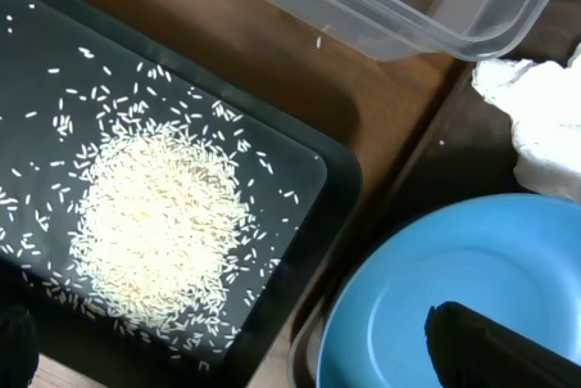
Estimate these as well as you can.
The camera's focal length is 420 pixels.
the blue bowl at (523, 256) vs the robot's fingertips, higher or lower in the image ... higher
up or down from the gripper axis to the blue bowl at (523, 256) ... down
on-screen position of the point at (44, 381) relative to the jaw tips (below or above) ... below
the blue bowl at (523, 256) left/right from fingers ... right: 18.5 centimeters
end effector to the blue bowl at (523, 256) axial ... 14.0 centimeters
